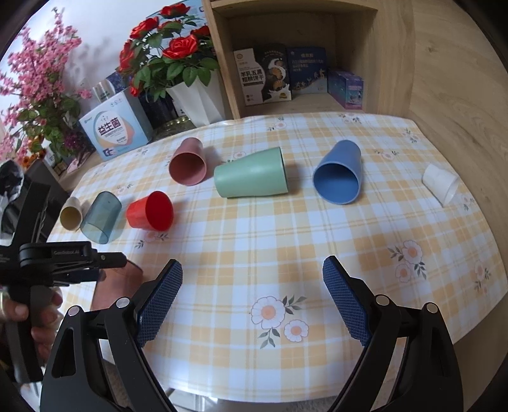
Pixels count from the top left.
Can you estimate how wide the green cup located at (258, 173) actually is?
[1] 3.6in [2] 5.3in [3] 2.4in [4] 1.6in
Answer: 3
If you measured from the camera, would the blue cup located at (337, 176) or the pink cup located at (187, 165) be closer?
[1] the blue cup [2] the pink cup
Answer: 1
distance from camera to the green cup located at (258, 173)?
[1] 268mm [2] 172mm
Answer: 1
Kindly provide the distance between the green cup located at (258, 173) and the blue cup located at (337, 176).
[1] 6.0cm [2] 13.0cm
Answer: 2
